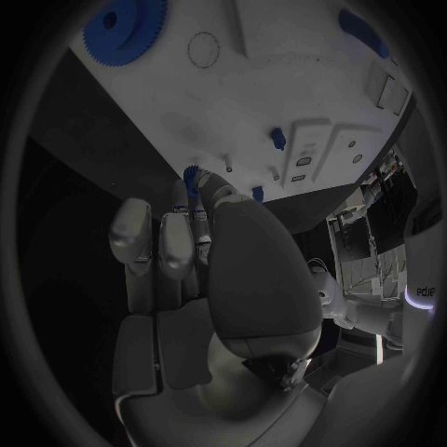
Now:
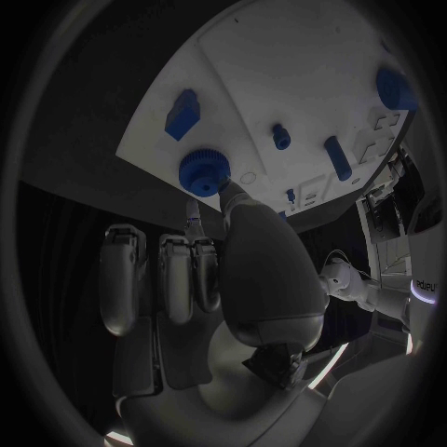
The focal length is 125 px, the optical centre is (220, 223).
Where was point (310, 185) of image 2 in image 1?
[309, 129]
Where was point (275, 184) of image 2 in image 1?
[254, 98]
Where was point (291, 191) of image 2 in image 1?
[278, 130]
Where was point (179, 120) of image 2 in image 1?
moved
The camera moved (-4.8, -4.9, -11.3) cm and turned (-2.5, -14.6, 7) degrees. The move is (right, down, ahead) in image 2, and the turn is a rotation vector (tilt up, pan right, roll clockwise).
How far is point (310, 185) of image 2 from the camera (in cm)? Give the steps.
Match in image 1: (309, 129)
Lens distortion: too large to triangulate
Estimated depth ~ 18.7 cm
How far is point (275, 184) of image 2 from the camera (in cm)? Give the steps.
Match in image 1: (254, 98)
Lens distortion: too large to triangulate
Estimated depth ~ 19.0 cm
